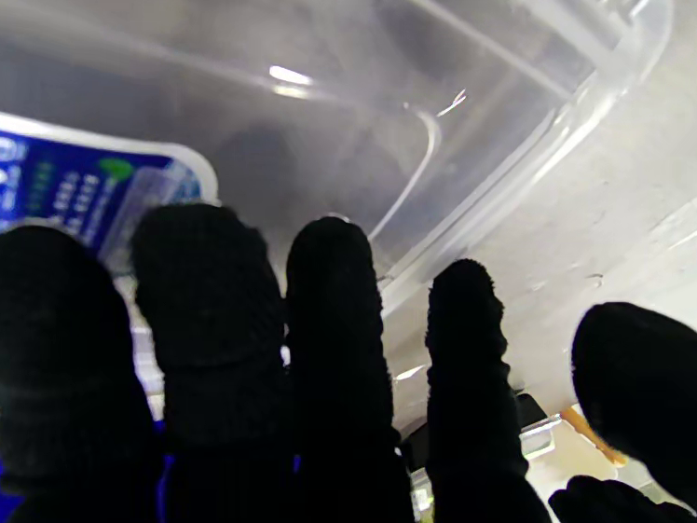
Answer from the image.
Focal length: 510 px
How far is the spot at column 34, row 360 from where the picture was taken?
6.1 centimetres
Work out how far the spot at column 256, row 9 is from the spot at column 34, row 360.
5.8 centimetres
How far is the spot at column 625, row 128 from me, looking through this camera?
15.1 centimetres
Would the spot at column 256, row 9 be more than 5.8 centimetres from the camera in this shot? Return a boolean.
true
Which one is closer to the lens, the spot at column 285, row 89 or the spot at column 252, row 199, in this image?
the spot at column 285, row 89
